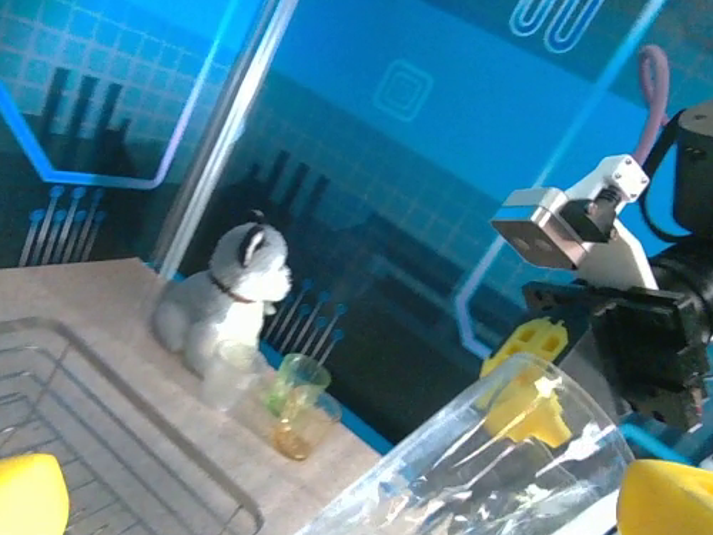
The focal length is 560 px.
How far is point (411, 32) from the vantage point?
0.833 m

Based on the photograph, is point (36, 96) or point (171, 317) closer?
point (36, 96)

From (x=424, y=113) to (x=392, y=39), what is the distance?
0.123 metres

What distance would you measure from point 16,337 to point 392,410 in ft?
1.813

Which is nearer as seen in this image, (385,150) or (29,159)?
(29,159)

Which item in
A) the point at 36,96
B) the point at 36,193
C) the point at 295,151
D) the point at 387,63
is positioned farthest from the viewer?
the point at 295,151

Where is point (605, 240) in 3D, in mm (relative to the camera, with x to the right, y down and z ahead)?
(121, -13, 275)

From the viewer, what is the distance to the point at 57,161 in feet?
2.445

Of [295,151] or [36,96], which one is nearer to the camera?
[36,96]

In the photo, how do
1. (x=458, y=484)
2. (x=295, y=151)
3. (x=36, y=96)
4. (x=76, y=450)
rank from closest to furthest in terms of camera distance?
1. (x=458, y=484)
2. (x=76, y=450)
3. (x=36, y=96)
4. (x=295, y=151)

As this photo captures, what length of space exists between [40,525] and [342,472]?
71.0cm

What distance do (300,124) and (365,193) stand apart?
164 mm

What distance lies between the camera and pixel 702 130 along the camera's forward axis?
0.291 m

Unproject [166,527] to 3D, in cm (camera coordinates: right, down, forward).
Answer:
(-18.7, 25.6, 52.8)

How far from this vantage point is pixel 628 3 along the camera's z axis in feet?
2.364

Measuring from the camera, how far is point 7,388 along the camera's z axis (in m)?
0.576

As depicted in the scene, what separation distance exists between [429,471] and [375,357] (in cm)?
67.7

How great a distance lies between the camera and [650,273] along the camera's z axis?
0.289m

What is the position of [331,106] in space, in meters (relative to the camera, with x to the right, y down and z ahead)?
(-0.041, -0.258, 0.898)

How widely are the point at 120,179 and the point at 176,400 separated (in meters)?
0.371

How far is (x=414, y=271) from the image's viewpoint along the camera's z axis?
867 mm

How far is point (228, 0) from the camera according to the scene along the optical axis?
0.834 meters

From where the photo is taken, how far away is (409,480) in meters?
0.230
